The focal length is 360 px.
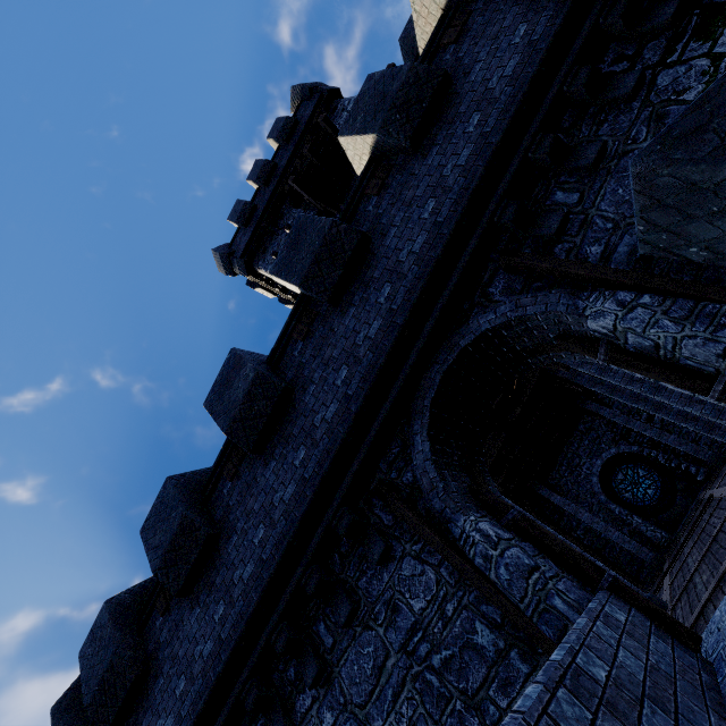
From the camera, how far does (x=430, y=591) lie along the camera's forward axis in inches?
180

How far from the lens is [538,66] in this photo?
5.16m

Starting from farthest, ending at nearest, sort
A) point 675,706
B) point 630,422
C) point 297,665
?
point 630,422 → point 297,665 → point 675,706

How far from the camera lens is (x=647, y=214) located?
3090 millimetres

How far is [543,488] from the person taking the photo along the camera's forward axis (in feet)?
57.3

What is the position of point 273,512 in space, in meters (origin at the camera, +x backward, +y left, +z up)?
(-6.00, 1.47, -2.47)

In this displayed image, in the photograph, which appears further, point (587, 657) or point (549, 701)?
point (587, 657)

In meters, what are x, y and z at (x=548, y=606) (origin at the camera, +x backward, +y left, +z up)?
(-3.63, -1.85, -2.43)

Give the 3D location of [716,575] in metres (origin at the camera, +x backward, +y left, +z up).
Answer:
(-5.37, -5.23, -3.15)

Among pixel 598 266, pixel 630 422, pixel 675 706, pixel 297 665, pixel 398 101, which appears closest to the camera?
pixel 675 706

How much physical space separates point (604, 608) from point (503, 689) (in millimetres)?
1412

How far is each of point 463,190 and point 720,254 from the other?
10.7ft

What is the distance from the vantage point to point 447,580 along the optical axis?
4.48m

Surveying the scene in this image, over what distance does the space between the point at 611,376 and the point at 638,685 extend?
8.88m

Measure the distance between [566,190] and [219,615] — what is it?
8485mm

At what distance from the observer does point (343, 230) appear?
6324 millimetres

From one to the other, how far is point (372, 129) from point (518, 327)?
14.3ft

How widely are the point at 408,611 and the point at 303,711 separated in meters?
2.35

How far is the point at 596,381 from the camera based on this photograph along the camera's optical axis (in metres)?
12.0

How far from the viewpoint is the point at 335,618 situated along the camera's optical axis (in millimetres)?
5289

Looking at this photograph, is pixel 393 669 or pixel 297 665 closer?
pixel 393 669

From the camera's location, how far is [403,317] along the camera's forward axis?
5.39 meters

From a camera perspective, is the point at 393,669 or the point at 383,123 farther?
the point at 383,123
